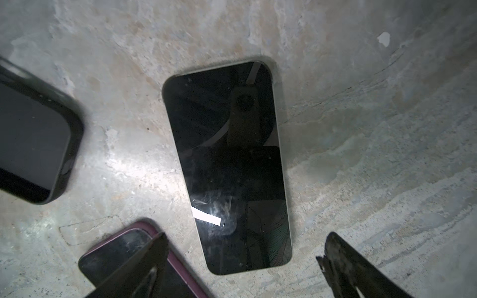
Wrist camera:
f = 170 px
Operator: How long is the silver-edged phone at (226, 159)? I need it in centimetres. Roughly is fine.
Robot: 15
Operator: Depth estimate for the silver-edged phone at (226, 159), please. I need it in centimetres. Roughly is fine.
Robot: 12
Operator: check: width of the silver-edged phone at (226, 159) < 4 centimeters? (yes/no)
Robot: No.
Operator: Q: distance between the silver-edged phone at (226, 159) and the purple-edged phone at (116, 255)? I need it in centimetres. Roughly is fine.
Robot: 12
